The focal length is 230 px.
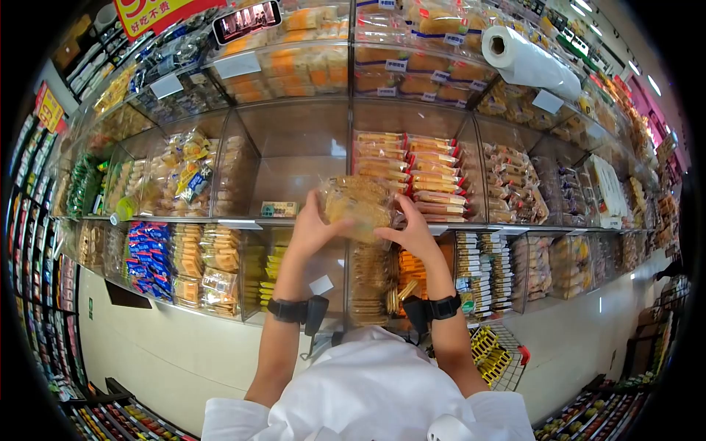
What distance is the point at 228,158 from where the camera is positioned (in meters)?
0.535

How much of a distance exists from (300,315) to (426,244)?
0.236 metres

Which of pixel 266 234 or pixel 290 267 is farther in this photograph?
pixel 266 234

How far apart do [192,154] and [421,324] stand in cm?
71.1

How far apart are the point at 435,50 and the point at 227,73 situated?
1.327ft

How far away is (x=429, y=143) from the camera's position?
553 mm

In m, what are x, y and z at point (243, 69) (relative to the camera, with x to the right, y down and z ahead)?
(-0.210, -0.304, 0.327)

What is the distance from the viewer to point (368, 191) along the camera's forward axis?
0.371 m

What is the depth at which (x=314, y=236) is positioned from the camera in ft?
1.157

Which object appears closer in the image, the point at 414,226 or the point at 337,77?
the point at 414,226

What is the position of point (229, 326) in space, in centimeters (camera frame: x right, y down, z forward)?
(-85.2, 70.6, 129.9)

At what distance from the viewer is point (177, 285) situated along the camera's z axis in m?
0.571

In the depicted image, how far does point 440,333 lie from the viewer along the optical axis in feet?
1.117

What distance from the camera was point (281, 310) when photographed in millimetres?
335

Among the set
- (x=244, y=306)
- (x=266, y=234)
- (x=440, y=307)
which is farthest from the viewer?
(x=266, y=234)

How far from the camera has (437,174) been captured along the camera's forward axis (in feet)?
1.746

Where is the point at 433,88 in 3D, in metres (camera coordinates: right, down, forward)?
(0.180, -0.302, 0.410)

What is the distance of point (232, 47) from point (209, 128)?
0.304m

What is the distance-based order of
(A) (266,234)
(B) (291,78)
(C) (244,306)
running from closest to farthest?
(B) (291,78) → (C) (244,306) → (A) (266,234)

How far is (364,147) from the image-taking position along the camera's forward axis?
553 millimetres

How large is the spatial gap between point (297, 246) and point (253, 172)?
0.398m

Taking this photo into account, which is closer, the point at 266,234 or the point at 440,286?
the point at 440,286

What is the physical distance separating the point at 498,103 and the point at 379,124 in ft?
1.068
